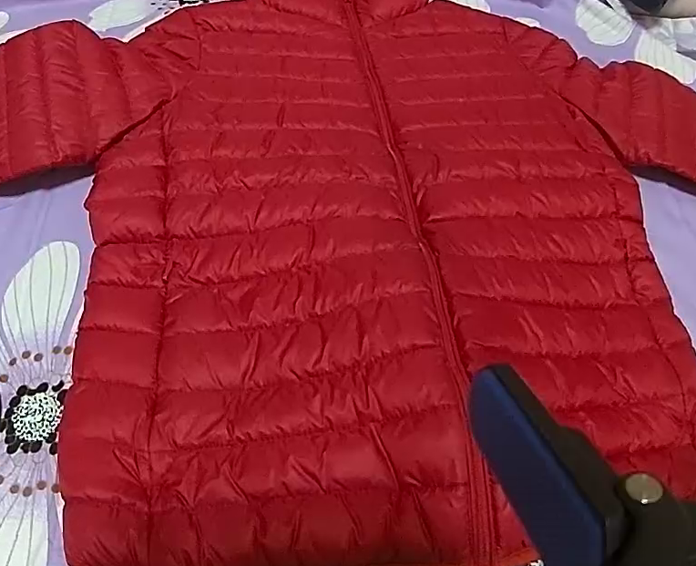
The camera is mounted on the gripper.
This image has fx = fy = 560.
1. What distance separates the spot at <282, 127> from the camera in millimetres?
Its depth is about 427 millimeters.
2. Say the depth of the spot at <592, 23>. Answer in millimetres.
Approximately 620 millimeters.
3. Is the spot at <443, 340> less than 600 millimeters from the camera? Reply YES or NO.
YES
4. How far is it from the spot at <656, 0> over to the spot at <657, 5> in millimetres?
Somewhere around 8 millimeters.
